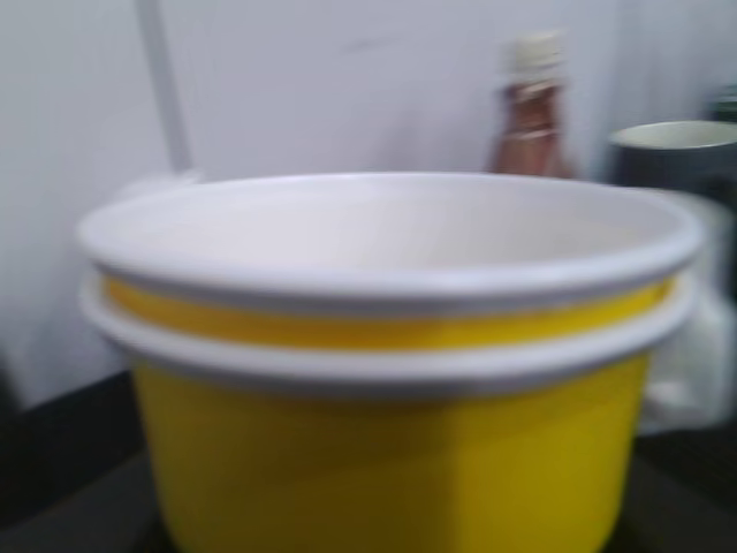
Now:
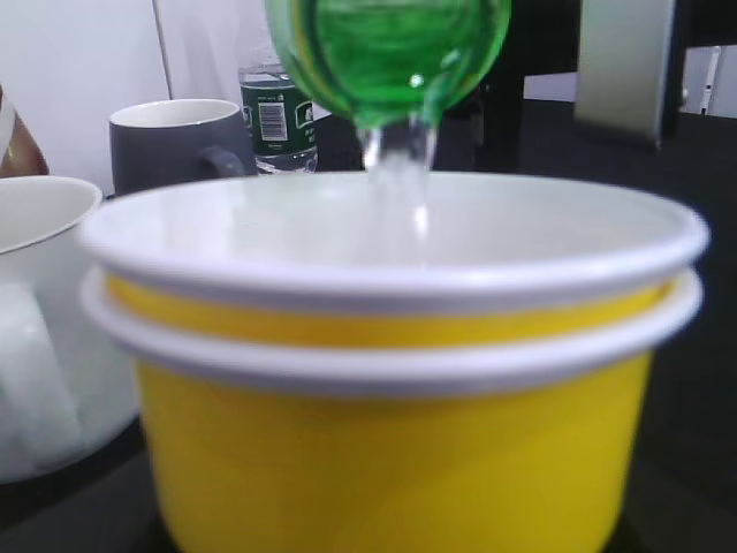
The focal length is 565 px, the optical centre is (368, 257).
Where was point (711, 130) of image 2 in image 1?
out of view
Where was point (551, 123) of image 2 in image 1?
out of view
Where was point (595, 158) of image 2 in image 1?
out of view
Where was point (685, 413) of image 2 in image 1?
out of view
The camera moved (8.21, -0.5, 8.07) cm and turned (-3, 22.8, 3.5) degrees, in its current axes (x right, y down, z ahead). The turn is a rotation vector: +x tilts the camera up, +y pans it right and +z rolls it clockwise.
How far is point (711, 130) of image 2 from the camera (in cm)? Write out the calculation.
Same point in image 1: out of view, so can't triangulate
Estimated depth: about 54.7 cm
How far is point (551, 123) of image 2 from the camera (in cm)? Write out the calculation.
Same point in image 1: out of view, so can't triangulate
Estimated depth: about 57.7 cm
